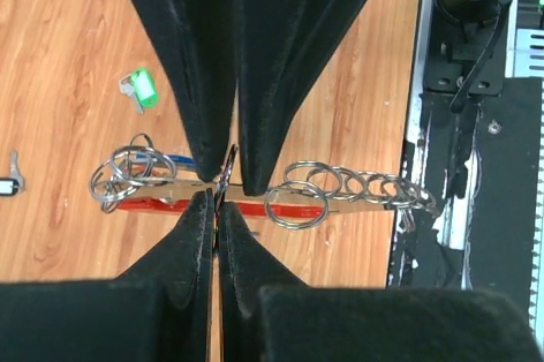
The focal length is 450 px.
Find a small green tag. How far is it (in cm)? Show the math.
Position in the image: (143, 83)
Opposite edges: (137, 69), (151, 105)
Apparent span = sqrt((151 - 137)^2 + (105 - 69)^2) = 39 px
True span: about 4.6 cm
Distance from the camera = focal length * true span / apparent span = 450 * 4.6 / 39 = 53.1 cm
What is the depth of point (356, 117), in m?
0.461
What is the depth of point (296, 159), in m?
0.467
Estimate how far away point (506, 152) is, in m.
0.419
